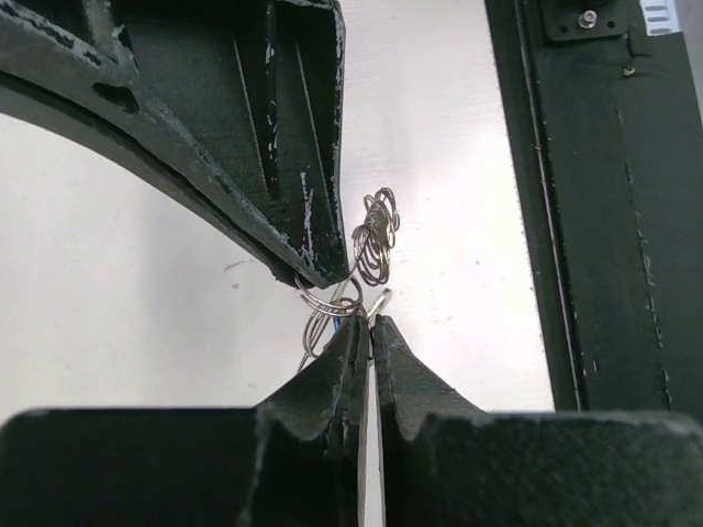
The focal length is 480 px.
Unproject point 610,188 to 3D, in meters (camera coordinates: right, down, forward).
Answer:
(0.209, -0.061, 0.373)

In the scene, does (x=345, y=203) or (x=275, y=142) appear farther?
(x=345, y=203)

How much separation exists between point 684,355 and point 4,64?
16.95 inches

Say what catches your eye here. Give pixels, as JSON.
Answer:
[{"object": "wire rings", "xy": [328, 306]}]

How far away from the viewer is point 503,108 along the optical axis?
0.391 metres

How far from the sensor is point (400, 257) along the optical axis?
377mm

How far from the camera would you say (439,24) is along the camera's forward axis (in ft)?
1.301

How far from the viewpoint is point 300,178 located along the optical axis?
143 mm

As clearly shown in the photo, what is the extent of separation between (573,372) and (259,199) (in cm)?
32.1

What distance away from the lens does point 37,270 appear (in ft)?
1.295

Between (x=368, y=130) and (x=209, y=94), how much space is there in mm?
278

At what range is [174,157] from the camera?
0.115 metres

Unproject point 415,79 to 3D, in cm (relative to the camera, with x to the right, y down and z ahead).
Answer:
(5.3, -15.2, 39.2)

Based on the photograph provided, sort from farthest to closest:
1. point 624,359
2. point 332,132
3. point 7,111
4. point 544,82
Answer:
point 544,82, point 624,359, point 332,132, point 7,111

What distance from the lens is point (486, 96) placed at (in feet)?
1.268

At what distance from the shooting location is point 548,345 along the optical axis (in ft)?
1.204

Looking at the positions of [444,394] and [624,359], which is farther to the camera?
[624,359]

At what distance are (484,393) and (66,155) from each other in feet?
1.278
